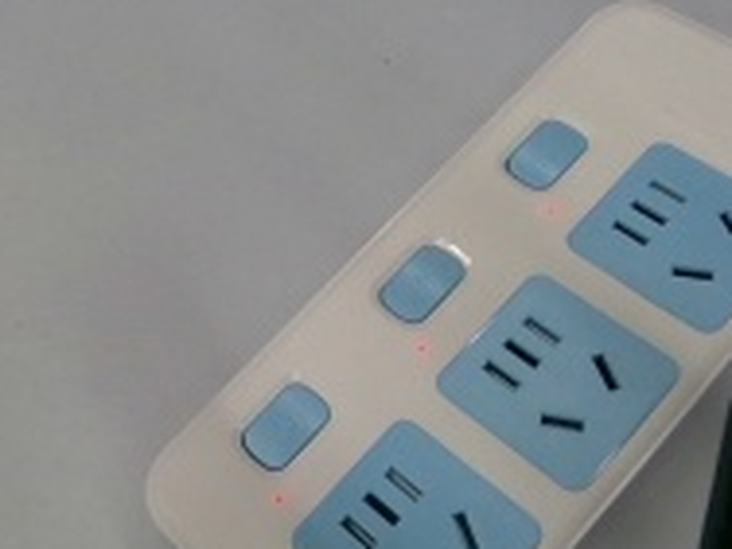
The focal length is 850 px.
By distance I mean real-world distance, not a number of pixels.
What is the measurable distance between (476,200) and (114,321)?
9.5cm

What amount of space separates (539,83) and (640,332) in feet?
0.213

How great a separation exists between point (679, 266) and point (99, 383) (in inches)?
5.24

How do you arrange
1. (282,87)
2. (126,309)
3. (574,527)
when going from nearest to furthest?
(574,527)
(126,309)
(282,87)

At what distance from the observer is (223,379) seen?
0.672ft

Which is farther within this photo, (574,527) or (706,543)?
(574,527)

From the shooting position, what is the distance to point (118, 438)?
7.80 inches

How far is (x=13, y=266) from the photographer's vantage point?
0.730ft

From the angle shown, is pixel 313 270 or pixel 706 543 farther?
pixel 313 270

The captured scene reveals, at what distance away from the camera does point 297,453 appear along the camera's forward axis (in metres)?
0.167

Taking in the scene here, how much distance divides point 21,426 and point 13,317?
0.032 meters

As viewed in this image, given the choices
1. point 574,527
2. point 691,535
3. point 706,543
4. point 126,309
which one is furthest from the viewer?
point 126,309

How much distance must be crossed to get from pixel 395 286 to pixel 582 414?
0.147ft

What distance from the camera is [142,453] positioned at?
0.196 metres

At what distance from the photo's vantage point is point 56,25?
0.871 feet

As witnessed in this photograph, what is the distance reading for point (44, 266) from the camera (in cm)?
22.2

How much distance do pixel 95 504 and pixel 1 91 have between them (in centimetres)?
13.8

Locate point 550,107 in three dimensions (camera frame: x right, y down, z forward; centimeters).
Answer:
(4.0, -3.7, 20.6)

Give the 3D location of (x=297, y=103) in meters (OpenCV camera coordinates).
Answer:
(-0.020, -0.048, 0.245)

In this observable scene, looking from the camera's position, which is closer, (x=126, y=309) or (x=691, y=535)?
(x=691, y=535)

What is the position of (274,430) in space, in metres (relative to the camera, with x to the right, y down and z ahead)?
(-0.019, 0.031, 0.169)

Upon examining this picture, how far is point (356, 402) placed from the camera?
17.2cm

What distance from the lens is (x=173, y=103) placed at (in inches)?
9.74
